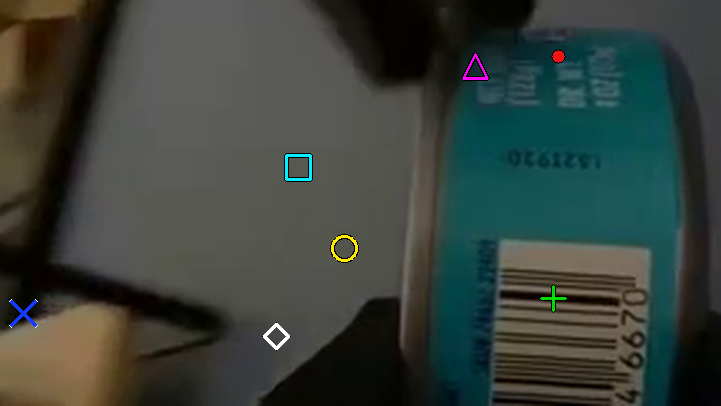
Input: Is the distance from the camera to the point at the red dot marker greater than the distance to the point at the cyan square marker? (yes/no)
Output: No
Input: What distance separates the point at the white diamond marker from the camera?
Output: 12.0 inches
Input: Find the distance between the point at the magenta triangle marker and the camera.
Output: 3.8 inches
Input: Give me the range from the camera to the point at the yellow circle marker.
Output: 11.6 inches
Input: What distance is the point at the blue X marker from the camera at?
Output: 19.5 inches
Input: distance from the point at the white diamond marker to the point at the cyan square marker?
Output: 2.8 inches
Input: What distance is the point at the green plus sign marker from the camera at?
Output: 3.3 inches
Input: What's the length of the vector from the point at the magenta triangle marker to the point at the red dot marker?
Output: 0.4 inches
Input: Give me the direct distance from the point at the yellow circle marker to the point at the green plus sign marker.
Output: 8.4 inches
